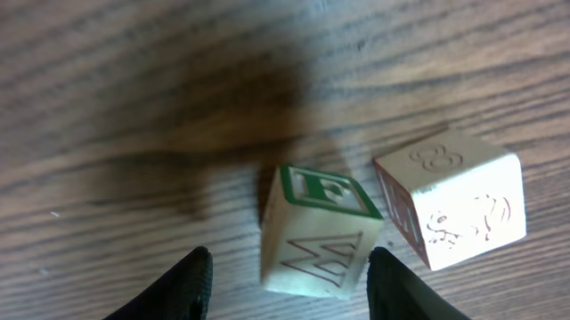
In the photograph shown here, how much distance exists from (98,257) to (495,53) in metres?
0.162

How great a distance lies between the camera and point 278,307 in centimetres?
12.8

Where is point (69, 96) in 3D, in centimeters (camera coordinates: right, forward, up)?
(-6.8, 9.0, 2.0)

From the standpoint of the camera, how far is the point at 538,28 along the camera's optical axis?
0.095 metres

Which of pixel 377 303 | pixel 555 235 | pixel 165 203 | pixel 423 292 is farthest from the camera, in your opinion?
pixel 555 235

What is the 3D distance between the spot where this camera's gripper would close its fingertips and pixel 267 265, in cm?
1.2

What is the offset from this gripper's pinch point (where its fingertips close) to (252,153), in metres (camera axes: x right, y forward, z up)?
(-0.011, 0.007, 0.036)

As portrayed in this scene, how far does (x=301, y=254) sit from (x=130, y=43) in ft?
0.264

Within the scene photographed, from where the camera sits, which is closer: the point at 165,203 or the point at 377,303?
the point at 377,303

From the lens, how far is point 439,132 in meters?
0.105

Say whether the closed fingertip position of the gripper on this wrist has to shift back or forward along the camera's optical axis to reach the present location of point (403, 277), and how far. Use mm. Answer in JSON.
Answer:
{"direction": "back", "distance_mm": 23}

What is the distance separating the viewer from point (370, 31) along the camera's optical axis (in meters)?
0.091

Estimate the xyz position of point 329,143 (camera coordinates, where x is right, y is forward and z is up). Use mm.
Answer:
(15, 103, 6)

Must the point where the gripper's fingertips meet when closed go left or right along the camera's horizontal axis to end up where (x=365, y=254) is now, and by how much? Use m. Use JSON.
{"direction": "right", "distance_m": 0.024}

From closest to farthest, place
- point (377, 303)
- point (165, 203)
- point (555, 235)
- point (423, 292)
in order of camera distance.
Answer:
1. point (423, 292)
2. point (377, 303)
3. point (165, 203)
4. point (555, 235)

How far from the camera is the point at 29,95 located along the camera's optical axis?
8.9 centimetres

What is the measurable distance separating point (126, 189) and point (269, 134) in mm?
55

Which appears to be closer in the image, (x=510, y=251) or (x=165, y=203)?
(x=165, y=203)

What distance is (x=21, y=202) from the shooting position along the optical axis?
0.331ft

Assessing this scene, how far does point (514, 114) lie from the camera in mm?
105

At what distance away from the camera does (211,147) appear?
0.100 m

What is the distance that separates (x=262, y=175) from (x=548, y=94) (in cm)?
10.7

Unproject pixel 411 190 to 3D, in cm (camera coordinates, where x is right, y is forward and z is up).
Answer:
(3.4, 7.9, -0.8)

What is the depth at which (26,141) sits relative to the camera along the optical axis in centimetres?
9.4

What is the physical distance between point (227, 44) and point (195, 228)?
0.067 metres

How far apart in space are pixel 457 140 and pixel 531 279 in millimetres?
96

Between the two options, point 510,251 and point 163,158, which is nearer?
point 163,158
